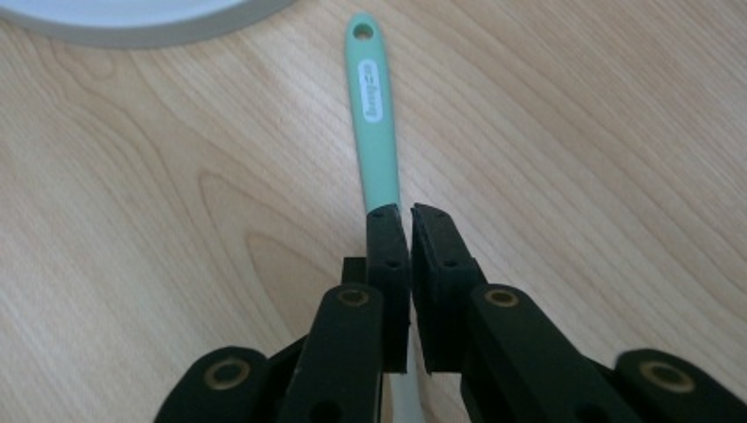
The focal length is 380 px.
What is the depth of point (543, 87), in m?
0.15
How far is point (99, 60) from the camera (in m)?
0.15
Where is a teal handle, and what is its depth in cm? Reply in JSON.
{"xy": [369, 90], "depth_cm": 13.9}
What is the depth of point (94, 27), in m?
0.14
